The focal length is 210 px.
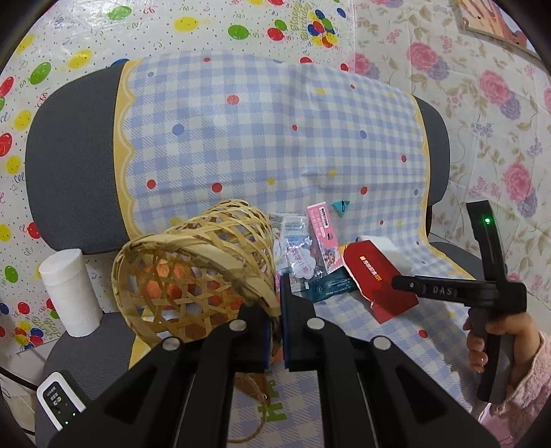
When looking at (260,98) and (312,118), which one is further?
(312,118)

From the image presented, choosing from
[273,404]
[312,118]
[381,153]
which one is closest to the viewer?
[273,404]

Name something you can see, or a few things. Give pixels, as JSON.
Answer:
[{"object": "grey chair", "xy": [72, 161]}, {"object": "pink bin", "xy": [491, 424]}, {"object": "woven bamboo basket", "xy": [195, 275]}, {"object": "white paper roll", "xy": [71, 293]}]

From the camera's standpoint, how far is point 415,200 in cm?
39.2

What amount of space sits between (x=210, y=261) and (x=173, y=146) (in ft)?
0.688

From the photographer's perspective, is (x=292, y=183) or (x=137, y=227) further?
(x=292, y=183)

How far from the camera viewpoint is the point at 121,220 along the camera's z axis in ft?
0.724

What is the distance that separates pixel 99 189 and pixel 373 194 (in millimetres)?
432

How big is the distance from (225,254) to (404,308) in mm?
252

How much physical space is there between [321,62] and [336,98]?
1.130 ft

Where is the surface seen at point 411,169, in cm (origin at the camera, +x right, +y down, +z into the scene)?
(28.2, -13.2, 36.1)

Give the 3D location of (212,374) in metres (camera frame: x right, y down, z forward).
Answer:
(-0.018, 0.042, 0.050)

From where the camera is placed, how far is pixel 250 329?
76mm

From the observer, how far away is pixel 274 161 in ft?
0.879

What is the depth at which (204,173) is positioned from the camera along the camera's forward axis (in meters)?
0.241

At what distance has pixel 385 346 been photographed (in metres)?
0.060

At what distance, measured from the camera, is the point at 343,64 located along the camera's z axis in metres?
0.522

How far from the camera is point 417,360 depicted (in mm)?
162
